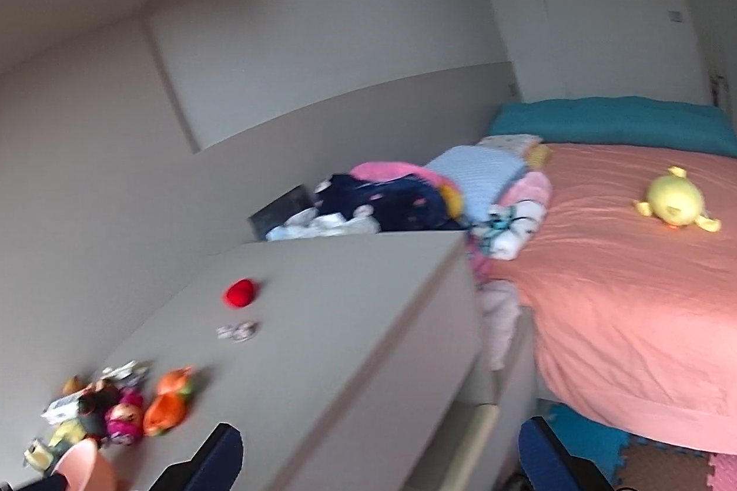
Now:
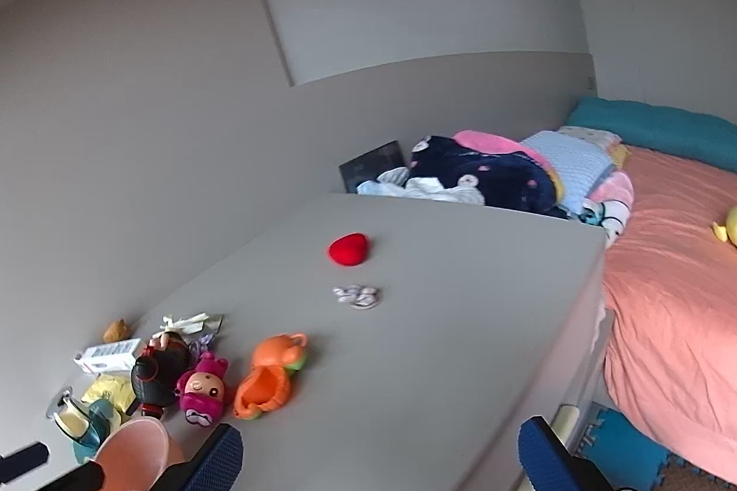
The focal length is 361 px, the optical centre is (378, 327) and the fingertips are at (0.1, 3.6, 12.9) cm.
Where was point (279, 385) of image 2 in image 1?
[173, 407]
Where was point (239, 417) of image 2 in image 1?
[148, 435]
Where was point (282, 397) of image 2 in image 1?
[178, 416]
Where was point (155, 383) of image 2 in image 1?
[93, 417]
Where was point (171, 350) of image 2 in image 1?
[106, 392]
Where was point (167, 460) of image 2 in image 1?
[101, 475]
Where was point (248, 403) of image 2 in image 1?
[154, 423]
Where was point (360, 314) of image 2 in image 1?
[242, 345]
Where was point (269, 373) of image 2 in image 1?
[167, 399]
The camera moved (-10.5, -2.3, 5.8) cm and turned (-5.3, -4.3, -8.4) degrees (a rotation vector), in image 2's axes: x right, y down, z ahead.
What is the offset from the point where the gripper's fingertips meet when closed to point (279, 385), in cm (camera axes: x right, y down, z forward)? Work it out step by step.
Same point in image 1: (173, 407)
Lens distortion: too large to triangulate
Depth ≈ 26.2 cm
Right of the camera ≈ -7.5 cm
Down from the camera ≈ 4.4 cm
Offset = (right, down, depth) − fingertips = (-7.5, 4.4, 26.2) − (0.1, 3.6, 12.9) = (-7.6, 0.8, 13.3) cm
Between the fingers? no
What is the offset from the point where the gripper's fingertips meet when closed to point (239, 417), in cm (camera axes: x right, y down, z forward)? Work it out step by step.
Same point in image 1: (148, 435)
Lens distortion: too large to triangulate
Depth ≈ 25.4 cm
Right of the camera ≈ -10.6 cm
Down from the camera ≈ 6.9 cm
Offset = (right, down, depth) − fingertips = (-10.6, 6.9, 25.4) − (0.1, 3.6, 12.9) = (-10.7, 3.3, 12.5) cm
Between the fingers? no
